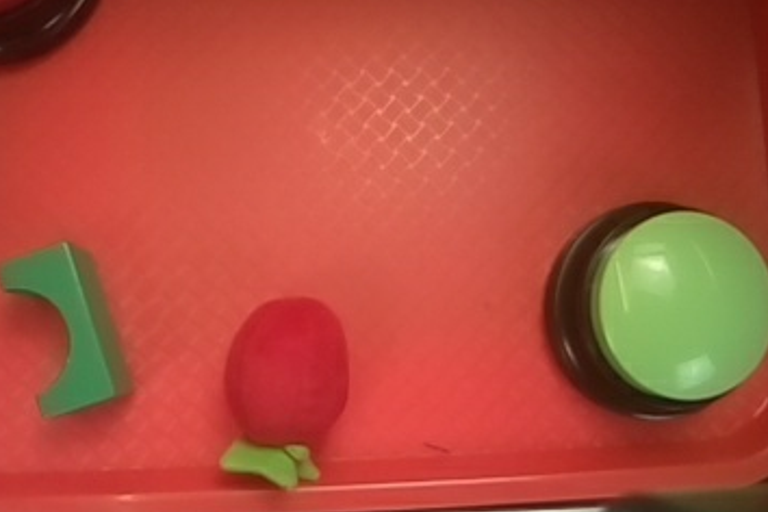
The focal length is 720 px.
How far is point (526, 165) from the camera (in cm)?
29.3
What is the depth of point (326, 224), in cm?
28.9
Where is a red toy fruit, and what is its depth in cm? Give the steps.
Pixel: (285, 367)
Edge pixels: (284, 487), (289, 300)
Size in pixels = √((289 - 284)² + (487 - 300)²) = 187 px
Real size ≈ 6.6 cm
Distance from the camera = focal length × real size / size in pixels = 720 × 6.6 / 187 = 25.4 cm
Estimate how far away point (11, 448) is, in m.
0.282
